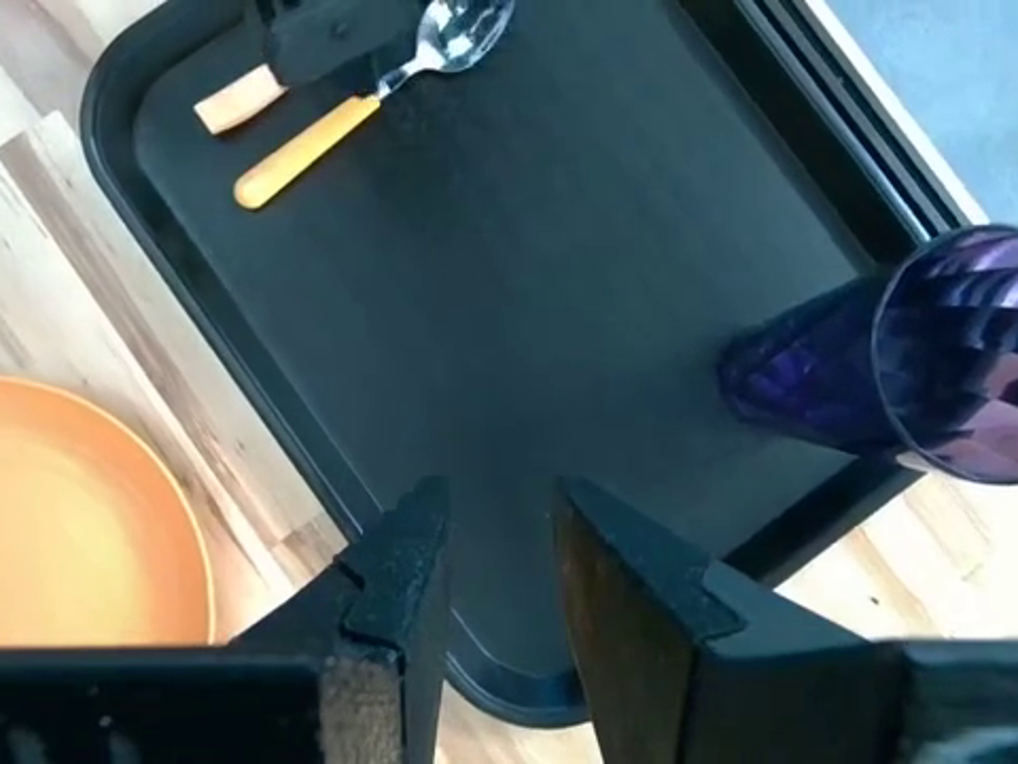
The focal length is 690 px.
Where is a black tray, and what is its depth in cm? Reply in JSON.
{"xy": [592, 200], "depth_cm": 39.9}
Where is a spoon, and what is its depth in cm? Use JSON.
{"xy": [457, 41], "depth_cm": 39.3}
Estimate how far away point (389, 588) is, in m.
0.07
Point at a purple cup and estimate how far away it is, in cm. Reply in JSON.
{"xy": [932, 370], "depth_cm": 27.3}
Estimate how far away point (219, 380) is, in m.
0.39
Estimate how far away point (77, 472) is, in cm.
38.1
